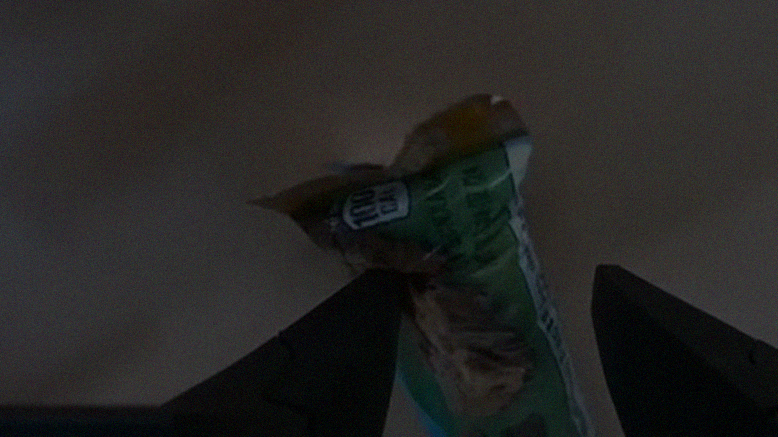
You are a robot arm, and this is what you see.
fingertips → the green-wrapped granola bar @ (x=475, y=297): 0.9 cm
